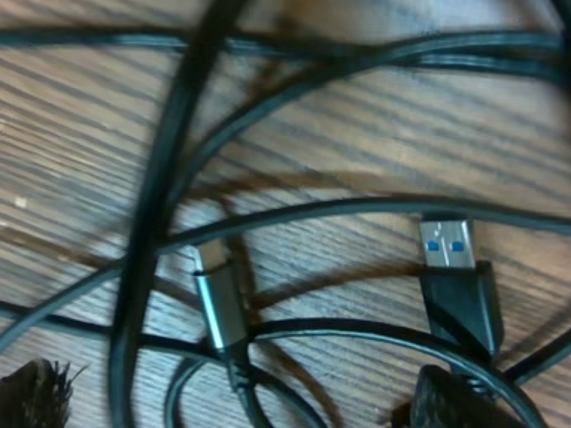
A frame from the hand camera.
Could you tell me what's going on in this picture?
Several dark cables loop and cross over a grained wooden surface. Two metal-tipped connectors lie among them, one left of the middle and one on the right with blue inside its metal end. Dark, blurry shapes poke in at the bottom corners, probably parts of the gripper.
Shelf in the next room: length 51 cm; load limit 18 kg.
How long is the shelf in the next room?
The shelf in the next room is 51 cm long.
What distance is there between the blue-tongued plug at x=450, y=251 and pixel x=15, y=9? Measure in inches. Just the number.
4.8
Which of pixel x=568, y=23 and pixel x=90, y=290 is at the greater distance from the camera?
pixel x=90, y=290
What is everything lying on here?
A grained wooden surface
How far is pixel x=106, y=225 from me, looking through this camera? Measure in inches. Just the number.
5.2
What distance is the blue-tongued plug at x=450, y=251 from the camera at? Measure in inches. Just the number.
4.9
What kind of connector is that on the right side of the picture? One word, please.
USB
